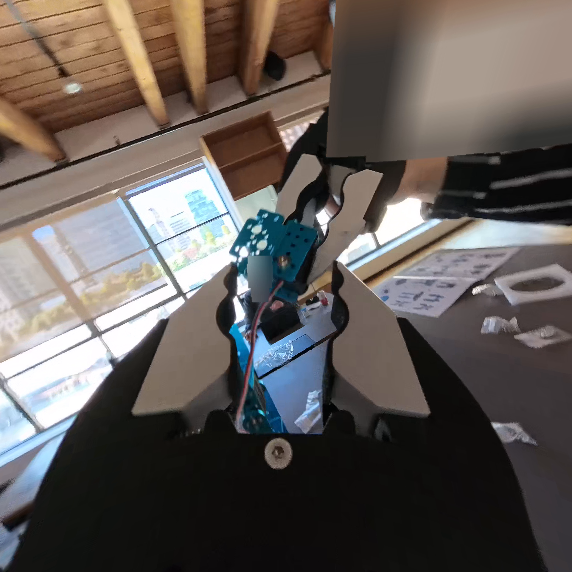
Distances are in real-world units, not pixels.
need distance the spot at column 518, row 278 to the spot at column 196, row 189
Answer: 3.7 meters
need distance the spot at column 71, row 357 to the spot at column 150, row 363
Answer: 4.4 meters
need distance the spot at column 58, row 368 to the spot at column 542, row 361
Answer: 4.6 meters
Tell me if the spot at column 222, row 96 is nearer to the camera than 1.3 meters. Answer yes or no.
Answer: No
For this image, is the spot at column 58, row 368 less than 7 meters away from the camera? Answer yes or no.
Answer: Yes
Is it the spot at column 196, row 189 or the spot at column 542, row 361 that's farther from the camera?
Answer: The spot at column 196, row 189
